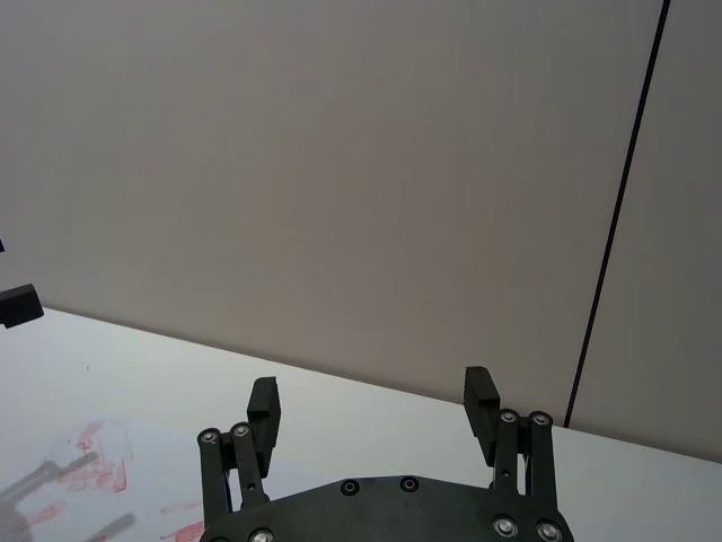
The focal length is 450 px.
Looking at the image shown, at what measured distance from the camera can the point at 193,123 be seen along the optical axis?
430mm

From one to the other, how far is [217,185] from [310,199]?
10.6 centimetres

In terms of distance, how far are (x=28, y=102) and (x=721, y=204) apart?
26.27 inches

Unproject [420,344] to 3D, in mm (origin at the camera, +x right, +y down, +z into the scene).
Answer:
(62, 75, 452)

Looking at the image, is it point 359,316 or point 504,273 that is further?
point 359,316

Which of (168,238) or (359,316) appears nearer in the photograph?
(359,316)

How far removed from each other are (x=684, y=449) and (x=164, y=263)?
22.55 inches

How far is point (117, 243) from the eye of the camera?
545 millimetres

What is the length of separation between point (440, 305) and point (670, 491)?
0.237 metres

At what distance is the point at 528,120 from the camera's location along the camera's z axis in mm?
327

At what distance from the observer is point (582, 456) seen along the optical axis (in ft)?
1.267

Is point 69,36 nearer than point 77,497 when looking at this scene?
No

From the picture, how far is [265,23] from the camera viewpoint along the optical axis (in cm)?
36.2

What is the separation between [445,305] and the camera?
422mm

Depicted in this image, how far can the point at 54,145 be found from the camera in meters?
0.508

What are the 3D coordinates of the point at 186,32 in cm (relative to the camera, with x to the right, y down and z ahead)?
(-15.2, -21.2, 38.9)

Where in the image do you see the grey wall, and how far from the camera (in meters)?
(340, 169), 0.398 meters

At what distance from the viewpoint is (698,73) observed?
28.2 centimetres
